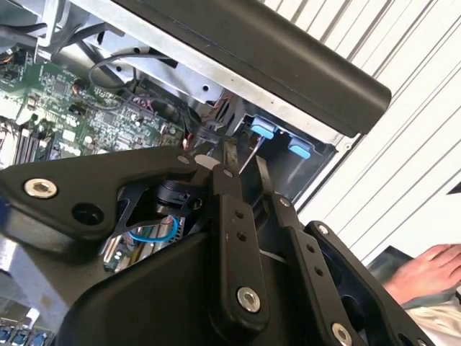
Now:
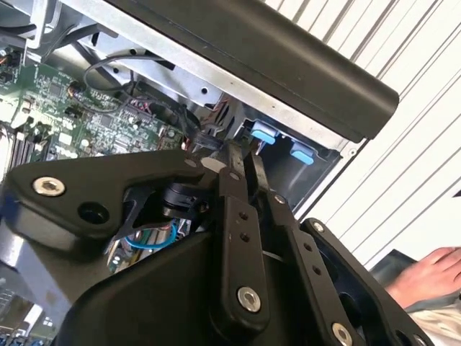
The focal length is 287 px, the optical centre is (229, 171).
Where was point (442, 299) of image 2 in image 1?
[439, 296]
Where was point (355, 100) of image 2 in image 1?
[350, 97]
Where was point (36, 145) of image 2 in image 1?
[40, 142]
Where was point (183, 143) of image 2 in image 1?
[184, 139]
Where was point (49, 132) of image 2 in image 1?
[53, 129]
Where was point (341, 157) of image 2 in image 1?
[337, 151]
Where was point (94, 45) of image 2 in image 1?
[100, 43]
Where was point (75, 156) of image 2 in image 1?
[79, 152]
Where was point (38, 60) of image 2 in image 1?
[48, 57]
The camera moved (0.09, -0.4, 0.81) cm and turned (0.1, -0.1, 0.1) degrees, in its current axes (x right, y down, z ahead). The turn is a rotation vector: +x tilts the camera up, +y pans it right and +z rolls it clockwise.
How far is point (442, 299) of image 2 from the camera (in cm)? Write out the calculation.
In image 1: (439, 296)
Lens distortion: small
With the camera's turn undone = (439, 296) rotated by (-0.1, 0.1, -0.1) degrees = (440, 296)
Parallax in y = 296 - 299 = -3 px, too small to triangulate
Estimated depth: about 75.5 cm
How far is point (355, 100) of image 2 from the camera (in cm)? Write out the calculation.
In image 1: (350, 97)
Lens distortion: small
With the camera's turn undone = (350, 97) rotated by (-0.1, 0.1, -0.1) degrees = (350, 97)
Parallax in x = 350 - 355 = -5 px, too small to triangulate
Estimated depth: about 16.6 cm
